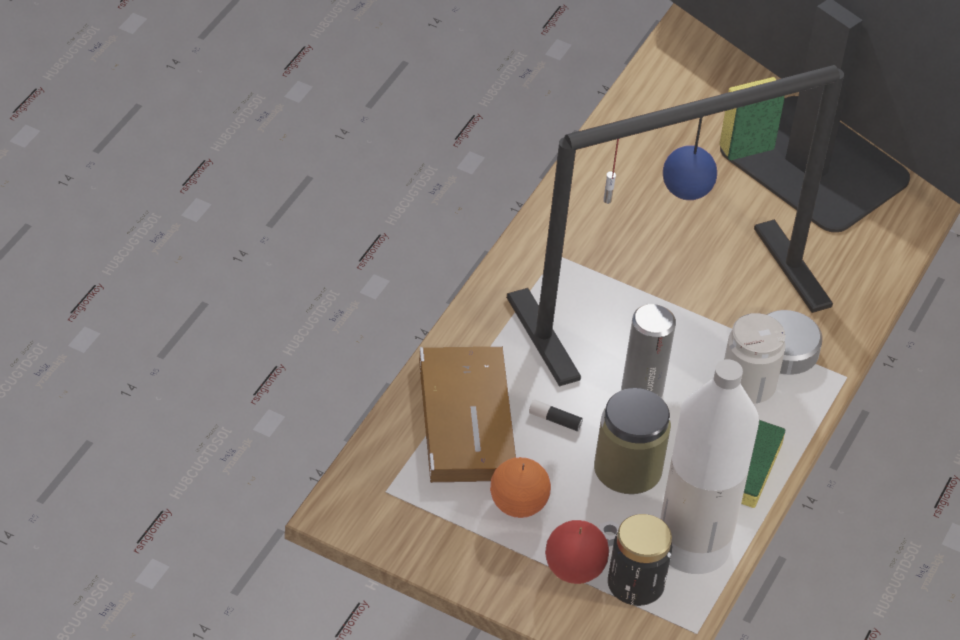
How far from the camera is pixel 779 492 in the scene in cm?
326.9

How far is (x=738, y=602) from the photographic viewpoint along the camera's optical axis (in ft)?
13.95

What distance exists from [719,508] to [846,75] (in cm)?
70.0

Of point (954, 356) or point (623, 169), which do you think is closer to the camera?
point (623, 169)

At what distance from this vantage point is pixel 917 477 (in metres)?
4.45

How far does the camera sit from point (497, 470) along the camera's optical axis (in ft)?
10.48

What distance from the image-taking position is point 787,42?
140.60 inches

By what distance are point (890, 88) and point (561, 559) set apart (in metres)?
0.80

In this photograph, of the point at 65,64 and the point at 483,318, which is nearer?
the point at 483,318

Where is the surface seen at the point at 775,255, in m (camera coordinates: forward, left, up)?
(3.525, -0.383, 0.084)

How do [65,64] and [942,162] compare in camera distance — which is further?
[65,64]

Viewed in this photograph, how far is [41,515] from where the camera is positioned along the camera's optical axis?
4275 mm

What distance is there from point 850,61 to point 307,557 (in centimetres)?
128.0

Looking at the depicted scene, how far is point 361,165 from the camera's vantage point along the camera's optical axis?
4855mm

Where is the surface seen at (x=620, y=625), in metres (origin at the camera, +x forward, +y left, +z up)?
(3.121, -0.161, -0.350)

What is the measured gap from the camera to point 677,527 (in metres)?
3.13

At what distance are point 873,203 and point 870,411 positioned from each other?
39.16 inches
